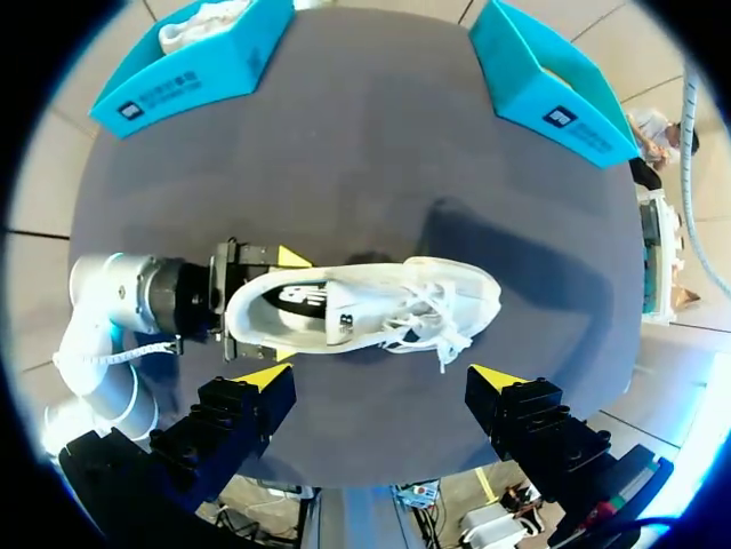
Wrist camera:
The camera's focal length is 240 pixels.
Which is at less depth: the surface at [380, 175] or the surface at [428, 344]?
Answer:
The surface at [428, 344].
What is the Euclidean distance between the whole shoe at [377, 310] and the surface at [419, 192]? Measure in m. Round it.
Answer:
Around 0.18 m.
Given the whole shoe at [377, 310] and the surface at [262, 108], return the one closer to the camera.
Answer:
The whole shoe at [377, 310].
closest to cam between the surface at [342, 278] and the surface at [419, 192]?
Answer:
The surface at [342, 278].
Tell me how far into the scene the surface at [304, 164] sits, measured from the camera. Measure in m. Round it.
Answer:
Around 0.27 m.
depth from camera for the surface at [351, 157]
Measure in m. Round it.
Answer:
Around 0.28 m.
